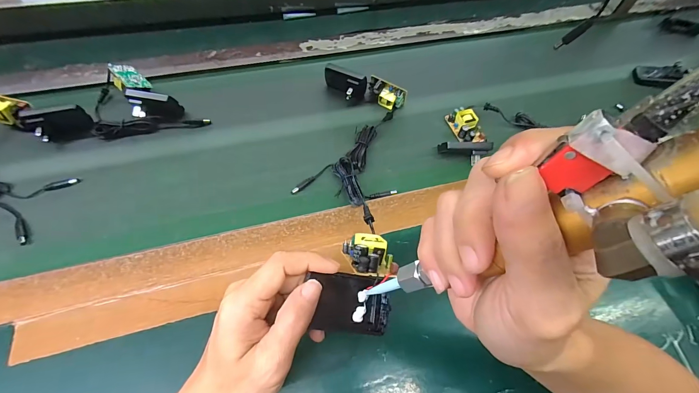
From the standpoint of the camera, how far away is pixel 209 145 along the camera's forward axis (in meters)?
0.460

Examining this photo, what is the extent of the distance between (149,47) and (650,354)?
30.30 inches

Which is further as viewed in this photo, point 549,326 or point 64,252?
point 64,252

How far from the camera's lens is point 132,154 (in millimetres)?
448

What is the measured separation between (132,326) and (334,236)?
0.237m

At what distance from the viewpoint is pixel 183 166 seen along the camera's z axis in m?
0.443

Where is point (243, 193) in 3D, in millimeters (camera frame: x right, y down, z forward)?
(-143, -4, 423)

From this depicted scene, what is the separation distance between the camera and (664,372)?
0.230 meters

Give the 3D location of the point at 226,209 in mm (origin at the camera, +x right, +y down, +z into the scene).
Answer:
(-161, 17, 411)

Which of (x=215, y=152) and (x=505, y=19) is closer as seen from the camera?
(x=215, y=152)

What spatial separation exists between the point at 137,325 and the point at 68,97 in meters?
0.363

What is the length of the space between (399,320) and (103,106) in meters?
0.528

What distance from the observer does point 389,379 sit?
318mm

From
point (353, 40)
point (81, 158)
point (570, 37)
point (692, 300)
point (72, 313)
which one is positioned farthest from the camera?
point (353, 40)

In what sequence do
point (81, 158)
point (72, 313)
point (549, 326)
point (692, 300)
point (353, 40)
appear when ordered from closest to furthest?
1. point (549, 326)
2. point (72, 313)
3. point (692, 300)
4. point (81, 158)
5. point (353, 40)

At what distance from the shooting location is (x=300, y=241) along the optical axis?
1.256ft

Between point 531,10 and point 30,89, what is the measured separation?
917 mm

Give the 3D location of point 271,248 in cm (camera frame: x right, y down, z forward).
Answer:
(-9.3, 6.3, 37.6)

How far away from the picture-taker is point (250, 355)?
20.1cm

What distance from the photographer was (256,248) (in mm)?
375

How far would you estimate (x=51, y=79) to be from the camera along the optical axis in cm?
49.6

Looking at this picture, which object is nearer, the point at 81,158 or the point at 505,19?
the point at 81,158

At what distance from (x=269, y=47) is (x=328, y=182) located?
29.8 cm
